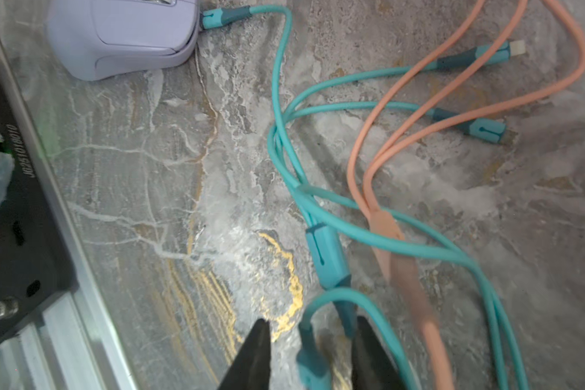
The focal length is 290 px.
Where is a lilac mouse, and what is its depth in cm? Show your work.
Position in the image: (123, 21)
Opposite edges: (45, 33), (198, 5)
Size in the image = sqrt((198 - 45)**2 + (33 - 5)**2) = 156 px
Real size ~ 9.9 cm
Depth = focal length * real size / size in the image = 290 * 9.9 / 156 = 18.4 cm
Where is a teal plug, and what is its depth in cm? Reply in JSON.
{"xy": [225, 16], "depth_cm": 17.6}
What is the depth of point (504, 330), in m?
0.124
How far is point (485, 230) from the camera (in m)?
0.133
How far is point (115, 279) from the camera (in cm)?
16.7
